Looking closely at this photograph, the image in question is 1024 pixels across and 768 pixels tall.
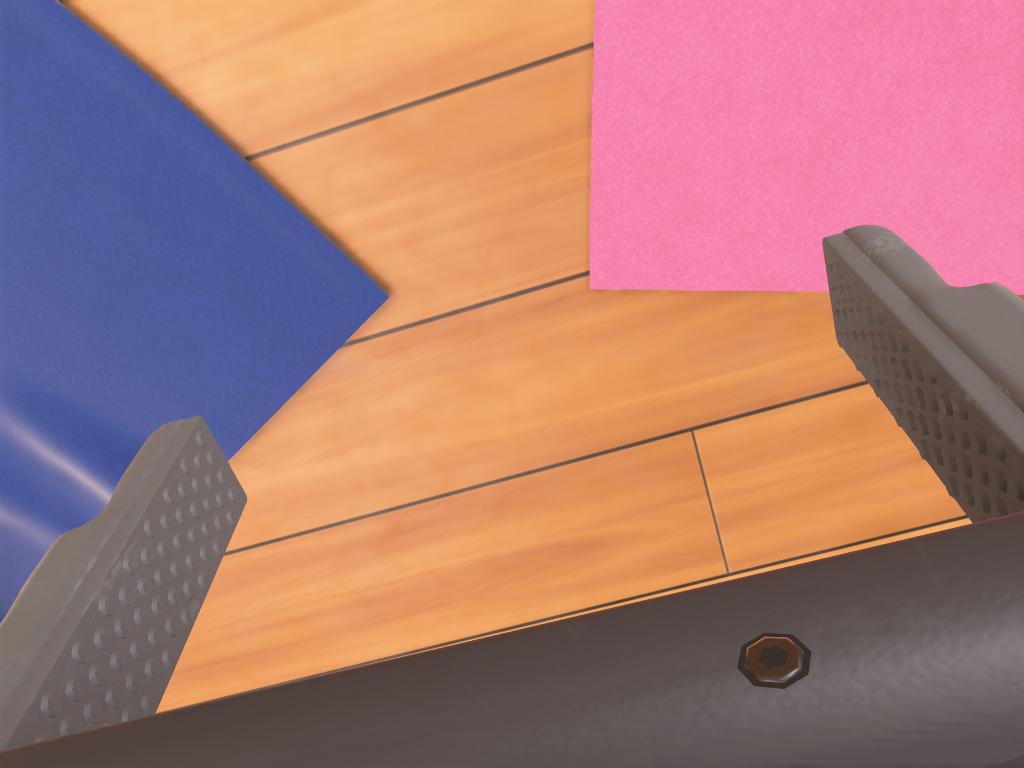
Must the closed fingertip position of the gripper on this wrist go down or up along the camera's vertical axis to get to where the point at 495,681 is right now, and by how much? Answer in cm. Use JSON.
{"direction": "down", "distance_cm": 2.3}

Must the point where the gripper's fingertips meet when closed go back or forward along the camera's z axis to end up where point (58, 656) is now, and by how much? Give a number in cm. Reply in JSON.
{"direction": "back", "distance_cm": 4.8}

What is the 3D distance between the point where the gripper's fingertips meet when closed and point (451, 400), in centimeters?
35.2

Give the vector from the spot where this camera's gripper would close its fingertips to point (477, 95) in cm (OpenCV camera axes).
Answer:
(-1.7, -14.1, 27.8)

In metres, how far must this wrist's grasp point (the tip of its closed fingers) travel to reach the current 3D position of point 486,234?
0.318

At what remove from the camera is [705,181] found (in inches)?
17.75

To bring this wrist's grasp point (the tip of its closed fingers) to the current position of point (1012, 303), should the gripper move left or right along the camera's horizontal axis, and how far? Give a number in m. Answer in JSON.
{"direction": "right", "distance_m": 0.062}

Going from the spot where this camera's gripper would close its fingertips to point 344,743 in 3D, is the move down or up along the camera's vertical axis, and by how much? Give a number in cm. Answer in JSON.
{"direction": "down", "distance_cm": 2.7}

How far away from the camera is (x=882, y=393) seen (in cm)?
13.1

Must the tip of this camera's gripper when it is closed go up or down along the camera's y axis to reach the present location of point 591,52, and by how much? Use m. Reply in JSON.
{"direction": "up", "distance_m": 0.159}

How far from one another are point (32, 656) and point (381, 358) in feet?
1.276

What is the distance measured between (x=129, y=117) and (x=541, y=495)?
0.995 feet

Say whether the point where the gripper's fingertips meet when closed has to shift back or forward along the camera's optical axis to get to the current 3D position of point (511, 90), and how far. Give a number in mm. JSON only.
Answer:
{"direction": "forward", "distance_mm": 277}

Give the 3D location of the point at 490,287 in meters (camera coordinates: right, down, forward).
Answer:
(-0.012, -0.052, 0.476)

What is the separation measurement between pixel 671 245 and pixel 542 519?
18.6 cm

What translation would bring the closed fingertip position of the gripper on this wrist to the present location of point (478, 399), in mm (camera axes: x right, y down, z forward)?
(-19, 10, 349)

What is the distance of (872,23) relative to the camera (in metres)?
0.418

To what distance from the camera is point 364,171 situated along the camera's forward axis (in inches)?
17.70

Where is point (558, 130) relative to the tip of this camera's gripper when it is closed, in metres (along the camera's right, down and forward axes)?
(0.023, -0.126, 0.285)

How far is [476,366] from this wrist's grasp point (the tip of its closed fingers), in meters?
0.341
